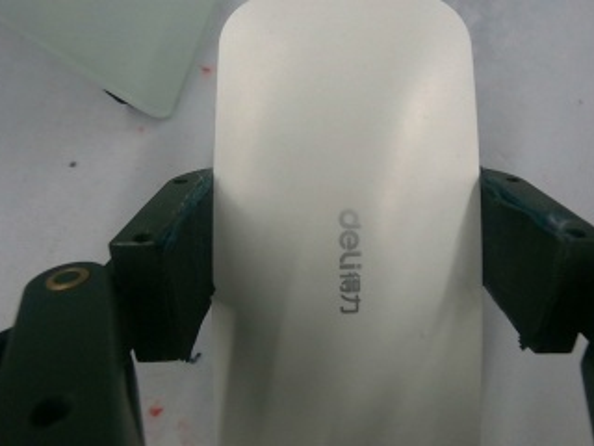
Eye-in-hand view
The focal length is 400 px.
1. Locate a white eraser with one point.
[346, 214]
